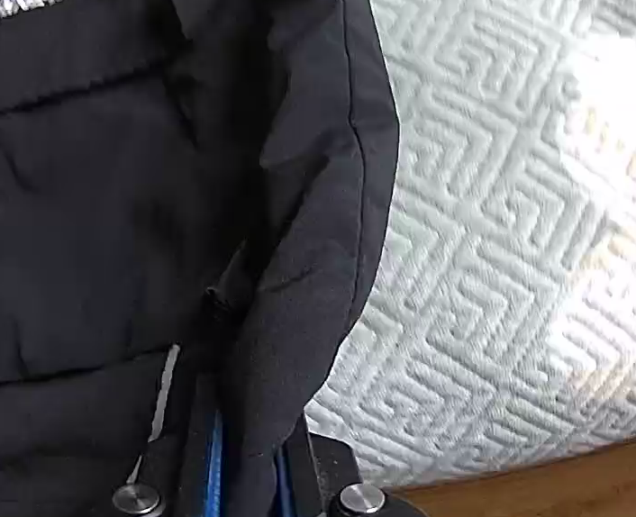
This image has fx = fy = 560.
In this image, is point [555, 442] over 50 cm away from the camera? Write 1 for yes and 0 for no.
0
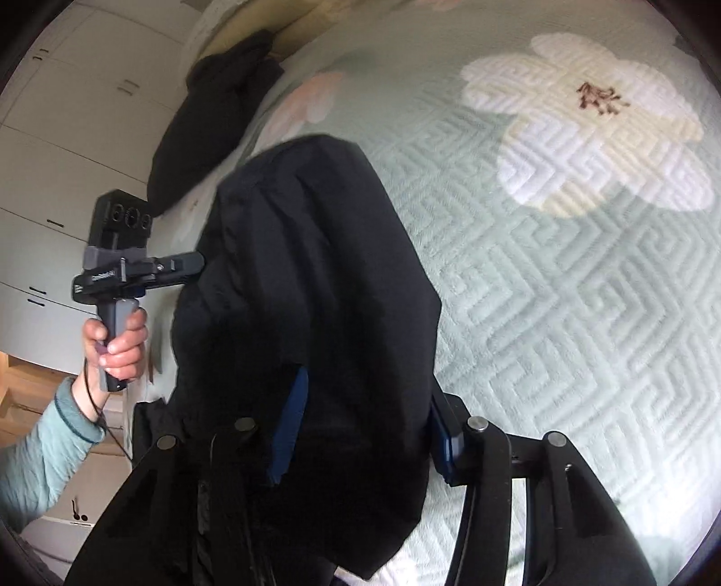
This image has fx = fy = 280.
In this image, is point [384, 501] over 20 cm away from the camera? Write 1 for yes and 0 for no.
0
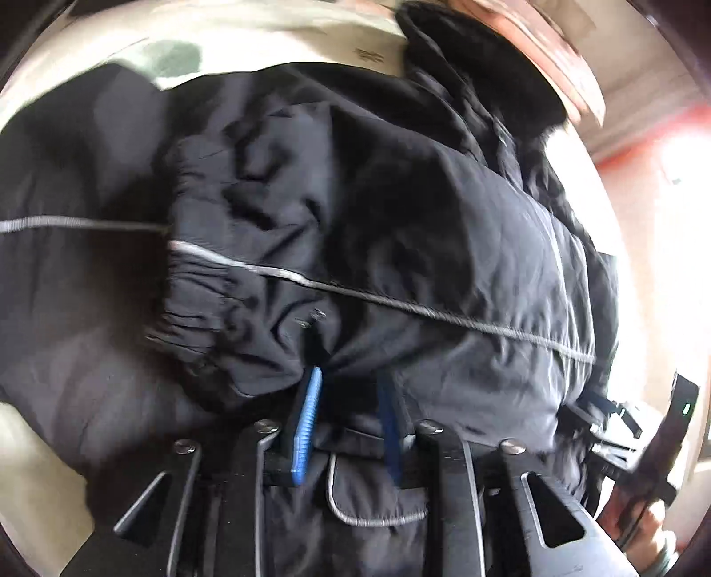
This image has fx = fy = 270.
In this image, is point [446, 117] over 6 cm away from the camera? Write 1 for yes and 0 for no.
1
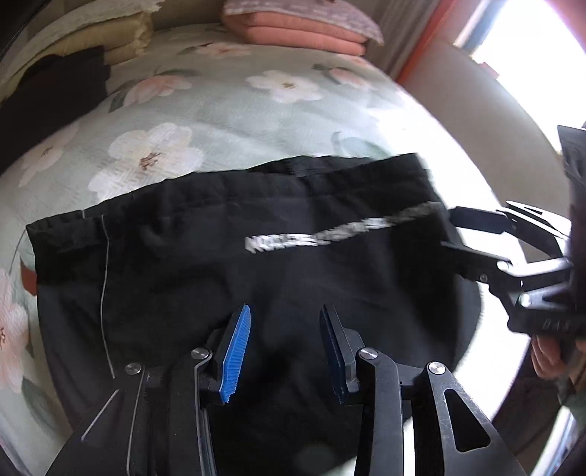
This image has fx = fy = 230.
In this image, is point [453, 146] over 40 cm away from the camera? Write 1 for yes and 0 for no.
1
